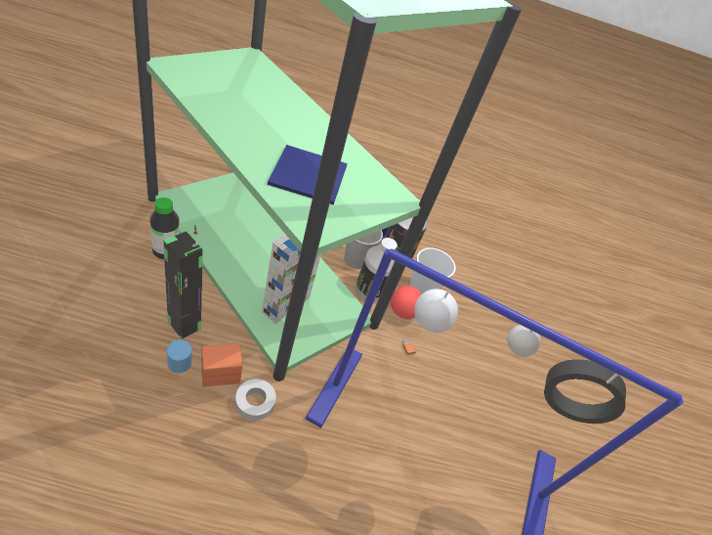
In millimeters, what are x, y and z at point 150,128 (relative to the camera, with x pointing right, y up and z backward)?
(-377, 255, -942)

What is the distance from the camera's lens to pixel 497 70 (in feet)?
6.38

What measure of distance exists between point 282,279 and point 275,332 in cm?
12.4

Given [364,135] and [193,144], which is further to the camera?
[364,135]

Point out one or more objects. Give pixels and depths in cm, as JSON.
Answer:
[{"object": "cylinder", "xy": [179, 356], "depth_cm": 80.4}, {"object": "ball", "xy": [436, 311], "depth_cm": 63.5}]

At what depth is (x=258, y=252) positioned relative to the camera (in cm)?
102.2

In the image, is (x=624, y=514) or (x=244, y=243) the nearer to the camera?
(x=624, y=514)

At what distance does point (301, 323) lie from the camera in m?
0.93

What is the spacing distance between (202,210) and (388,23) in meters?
0.70

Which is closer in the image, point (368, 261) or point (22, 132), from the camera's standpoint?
point (368, 261)

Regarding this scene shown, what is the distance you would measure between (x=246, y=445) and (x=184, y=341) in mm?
192

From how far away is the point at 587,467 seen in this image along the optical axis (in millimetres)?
718

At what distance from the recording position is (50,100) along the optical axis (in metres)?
1.21

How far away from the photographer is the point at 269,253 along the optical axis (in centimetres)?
102.6

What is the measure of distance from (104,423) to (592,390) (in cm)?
87.4

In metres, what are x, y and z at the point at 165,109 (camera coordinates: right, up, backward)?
(-0.481, 0.399, -1.292)

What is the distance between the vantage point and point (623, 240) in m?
1.38

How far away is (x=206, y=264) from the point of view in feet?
3.19
